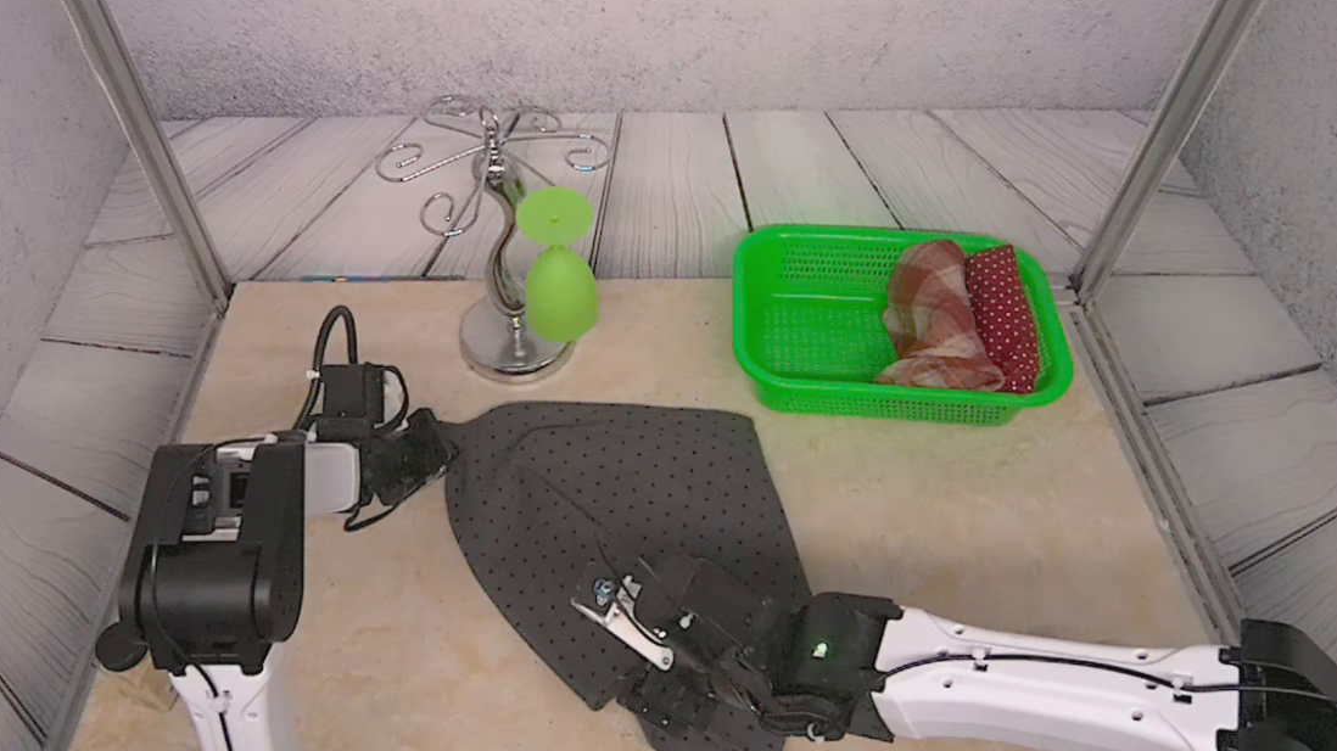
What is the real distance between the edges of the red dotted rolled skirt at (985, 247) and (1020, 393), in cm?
20.8
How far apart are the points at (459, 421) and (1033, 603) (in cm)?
65.1
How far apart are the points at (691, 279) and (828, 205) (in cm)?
20.9
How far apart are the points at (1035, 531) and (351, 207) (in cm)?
89.6
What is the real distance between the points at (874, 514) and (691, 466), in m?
0.208
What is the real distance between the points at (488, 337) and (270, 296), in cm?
32.6
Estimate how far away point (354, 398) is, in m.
0.857
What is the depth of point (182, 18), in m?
0.984
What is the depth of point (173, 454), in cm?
59.0
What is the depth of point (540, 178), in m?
0.939
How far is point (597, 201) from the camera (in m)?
1.178
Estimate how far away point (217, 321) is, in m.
1.248
